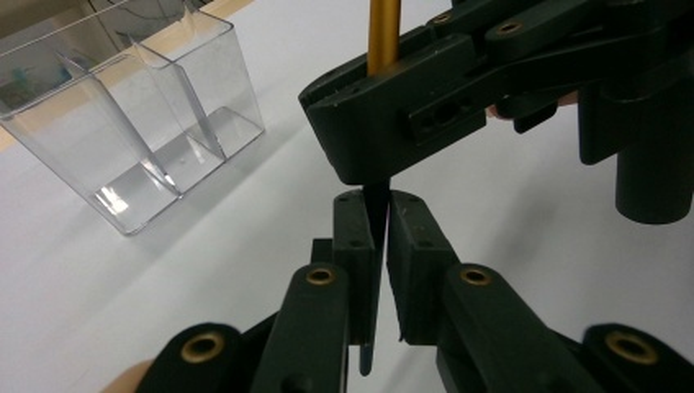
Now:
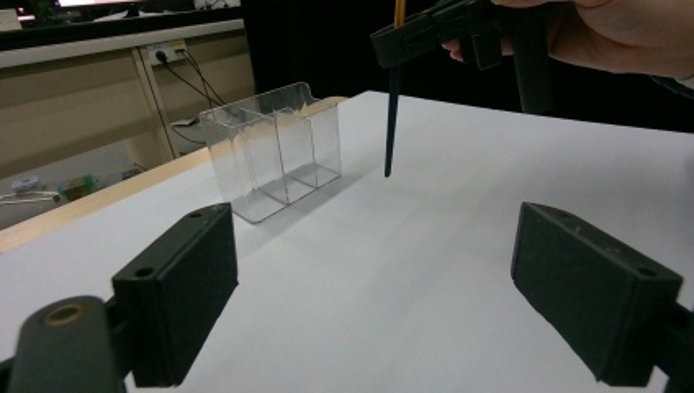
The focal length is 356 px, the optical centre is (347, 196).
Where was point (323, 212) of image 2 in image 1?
[230, 207]
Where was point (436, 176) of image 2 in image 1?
hidden
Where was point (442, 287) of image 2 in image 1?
[387, 368]
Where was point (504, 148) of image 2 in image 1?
hidden
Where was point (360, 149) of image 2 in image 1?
[299, 77]
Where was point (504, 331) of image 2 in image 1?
out of view
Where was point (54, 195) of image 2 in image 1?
out of view
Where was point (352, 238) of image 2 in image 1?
[265, 263]
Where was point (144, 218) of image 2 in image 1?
out of view
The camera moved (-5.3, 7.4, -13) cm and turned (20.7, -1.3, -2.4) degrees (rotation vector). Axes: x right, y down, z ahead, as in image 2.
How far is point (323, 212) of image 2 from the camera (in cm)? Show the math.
Same point in image 1: (230, 207)
Lens distortion: small
Corrected for the turn = (230, 207) rotated by (-20.7, 1.3, 2.4) degrees = (227, 337)
Disparity in y = 337 - 212 = 125 px
Pixels from centre = 337 - 196 = 141 px
Depth = (focal length · move down - pixels from centre · move ahead) / disparity = (356 · 7.4 - 141 · (-13)) / 125 = (2634.4 - (-1833)) / 125 = 4467.4 / 125 = 35.7 cm
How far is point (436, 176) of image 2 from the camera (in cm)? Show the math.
Same point in image 1: hidden, so can't triangulate
Depth ≈ 40.7 cm
